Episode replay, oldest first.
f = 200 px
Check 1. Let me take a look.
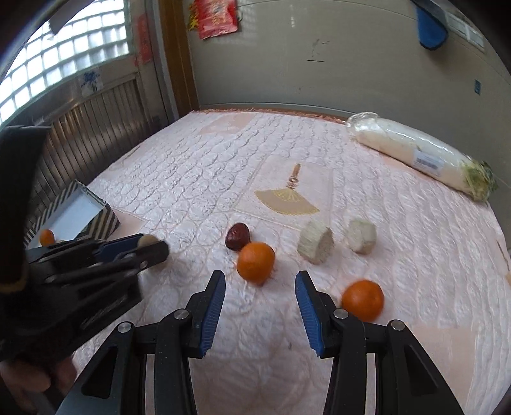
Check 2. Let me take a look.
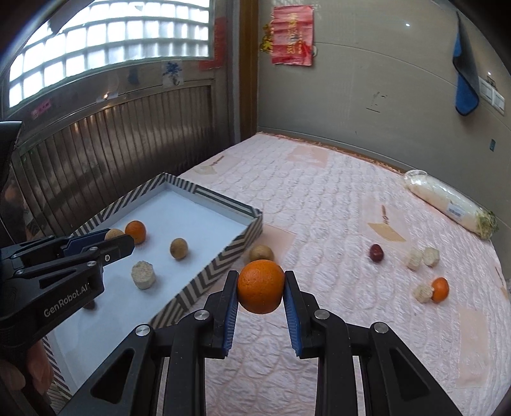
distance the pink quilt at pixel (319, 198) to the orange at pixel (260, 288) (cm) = 27
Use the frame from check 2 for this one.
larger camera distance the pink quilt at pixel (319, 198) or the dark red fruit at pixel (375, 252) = pink quilt
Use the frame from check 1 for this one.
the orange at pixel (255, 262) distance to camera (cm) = 14
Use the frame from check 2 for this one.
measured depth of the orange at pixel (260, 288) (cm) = 10
